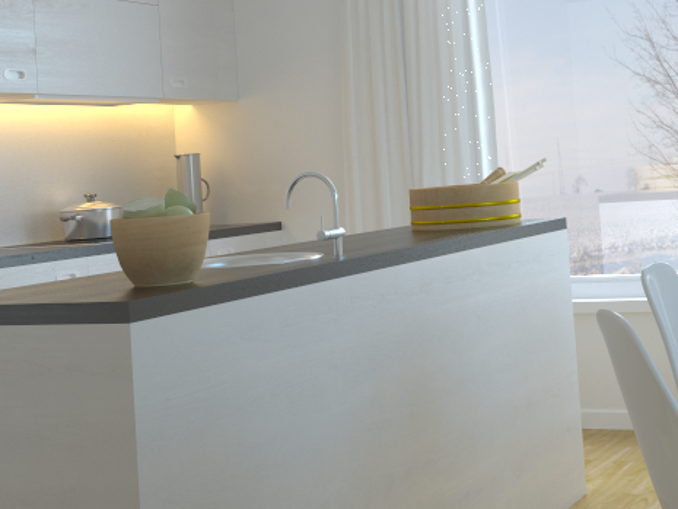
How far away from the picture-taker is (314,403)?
2956 millimetres

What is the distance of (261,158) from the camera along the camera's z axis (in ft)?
20.6

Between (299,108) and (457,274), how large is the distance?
2.66m

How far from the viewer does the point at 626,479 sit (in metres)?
4.68

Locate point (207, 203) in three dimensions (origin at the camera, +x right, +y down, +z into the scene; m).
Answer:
(-0.64, -0.26, 6.45)

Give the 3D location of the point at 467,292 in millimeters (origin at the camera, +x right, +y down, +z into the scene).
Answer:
(367, 107, 3714)

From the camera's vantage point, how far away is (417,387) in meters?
3.41

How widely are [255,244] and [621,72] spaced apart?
1.86 m

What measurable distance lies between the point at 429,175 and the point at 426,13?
73cm

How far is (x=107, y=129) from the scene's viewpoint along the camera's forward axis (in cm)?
607

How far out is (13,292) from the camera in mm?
2841

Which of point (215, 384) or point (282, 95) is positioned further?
point (282, 95)

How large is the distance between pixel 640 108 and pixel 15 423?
141 inches

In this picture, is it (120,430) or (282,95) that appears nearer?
(120,430)

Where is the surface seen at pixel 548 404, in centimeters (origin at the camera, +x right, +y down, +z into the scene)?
(68, 49, 425)

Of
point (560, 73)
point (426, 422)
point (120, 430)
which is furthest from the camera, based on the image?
point (560, 73)

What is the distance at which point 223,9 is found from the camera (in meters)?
6.22

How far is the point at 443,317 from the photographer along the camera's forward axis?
11.7ft

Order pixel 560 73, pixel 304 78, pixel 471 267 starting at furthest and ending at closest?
pixel 304 78, pixel 560 73, pixel 471 267

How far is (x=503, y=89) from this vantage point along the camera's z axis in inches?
226

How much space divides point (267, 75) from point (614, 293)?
1972 mm

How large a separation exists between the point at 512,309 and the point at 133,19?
246 centimetres

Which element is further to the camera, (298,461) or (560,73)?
(560,73)
